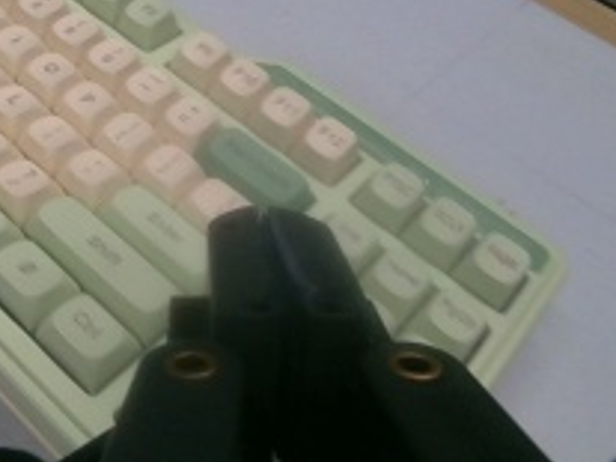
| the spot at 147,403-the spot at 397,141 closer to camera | the spot at 147,403 |
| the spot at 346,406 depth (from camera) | 7.9 cm |
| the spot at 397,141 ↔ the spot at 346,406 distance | 16.9 cm |
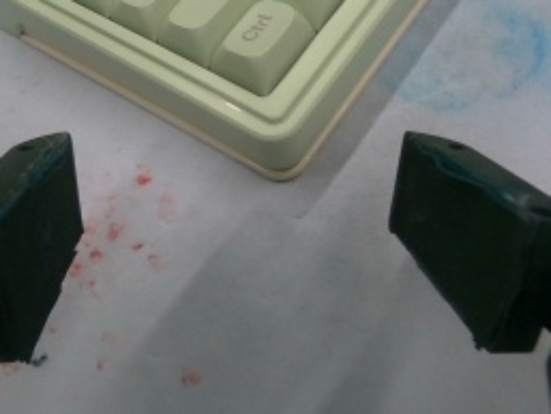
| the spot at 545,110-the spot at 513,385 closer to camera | the spot at 513,385 |
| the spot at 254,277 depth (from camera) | 12.0 cm |
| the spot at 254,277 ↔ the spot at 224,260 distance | 0.9 cm |
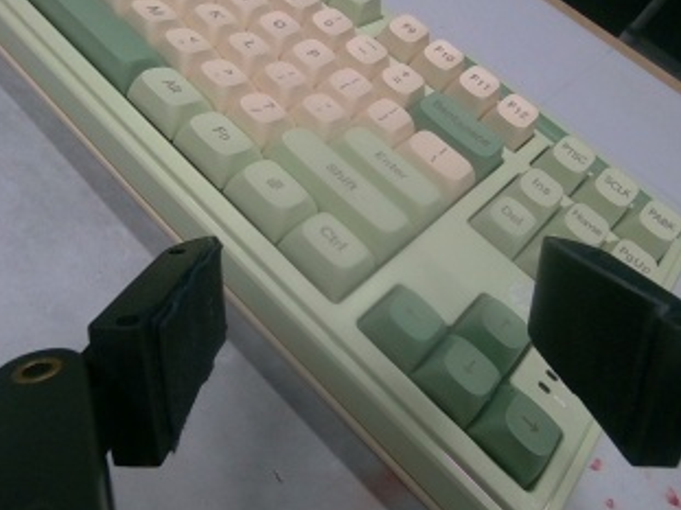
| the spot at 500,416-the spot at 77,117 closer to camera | the spot at 500,416 |
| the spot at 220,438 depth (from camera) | 11.9 cm |
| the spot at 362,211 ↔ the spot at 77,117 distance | 9.6 cm |
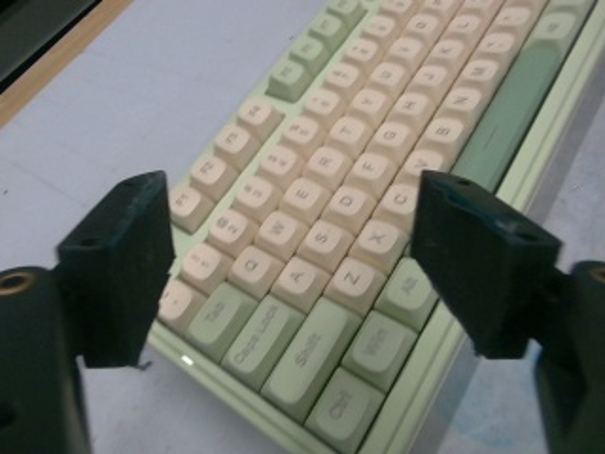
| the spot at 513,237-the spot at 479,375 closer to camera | the spot at 513,237 |
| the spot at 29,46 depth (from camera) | 136.3 cm |
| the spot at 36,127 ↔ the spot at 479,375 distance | 34.7 cm |
